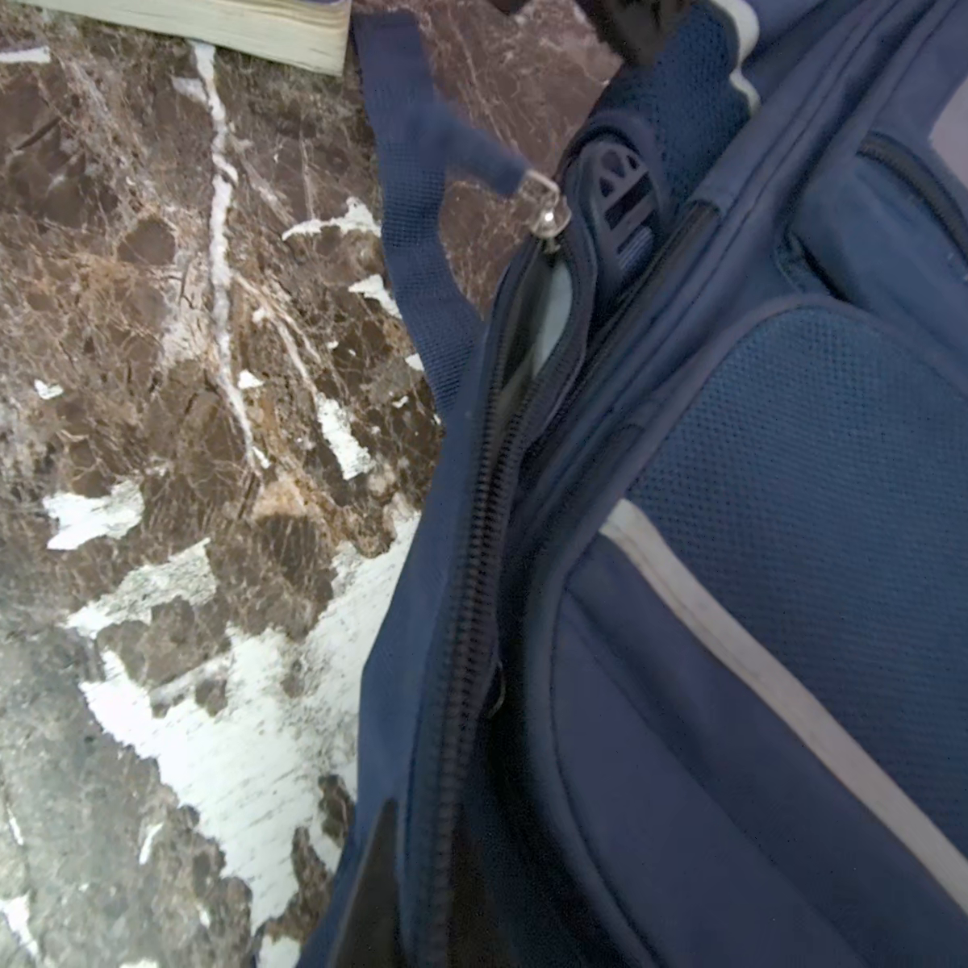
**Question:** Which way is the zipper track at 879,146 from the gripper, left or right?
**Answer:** right

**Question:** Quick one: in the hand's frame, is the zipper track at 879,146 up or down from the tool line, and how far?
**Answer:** 9.9cm up

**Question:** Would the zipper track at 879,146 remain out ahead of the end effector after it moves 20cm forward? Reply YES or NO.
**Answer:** NO

